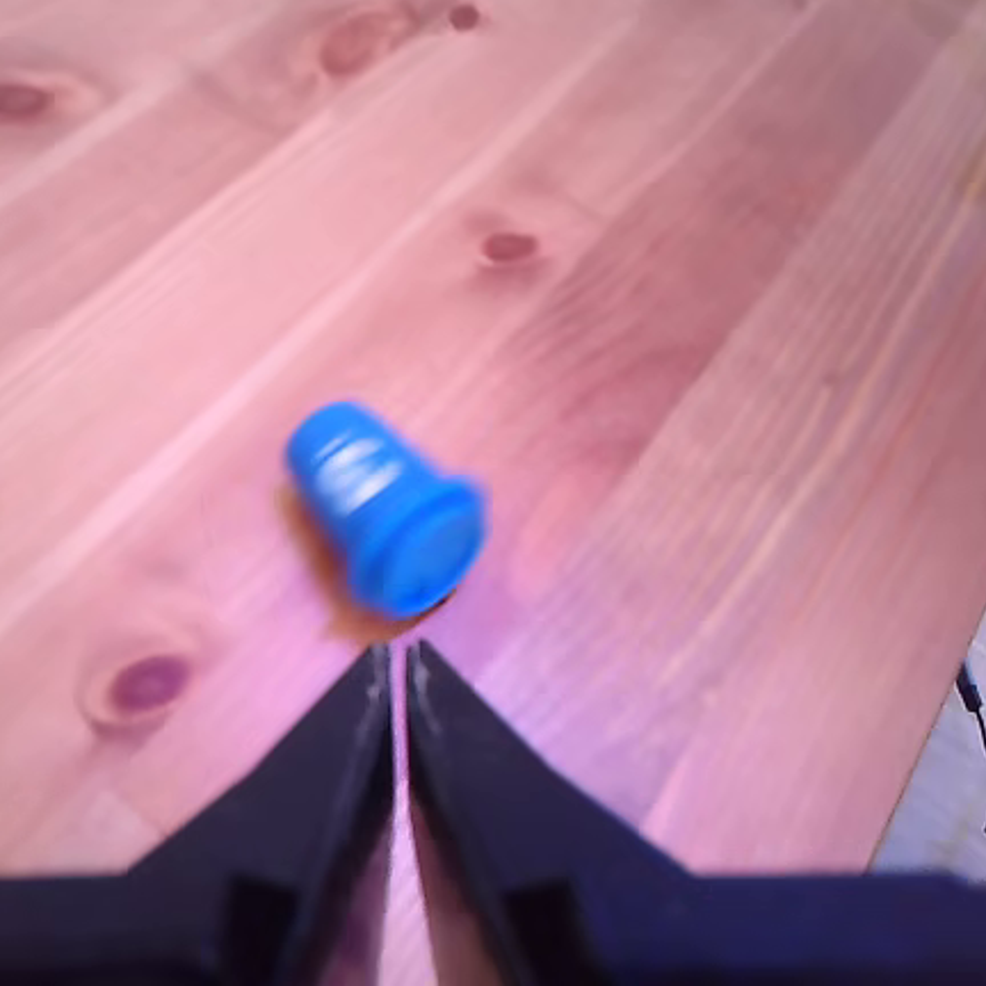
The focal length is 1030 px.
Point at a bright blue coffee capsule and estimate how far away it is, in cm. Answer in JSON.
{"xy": [405, 523], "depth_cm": 21.0}
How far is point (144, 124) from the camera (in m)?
0.306
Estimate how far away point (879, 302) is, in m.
0.297
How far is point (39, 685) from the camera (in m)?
0.217
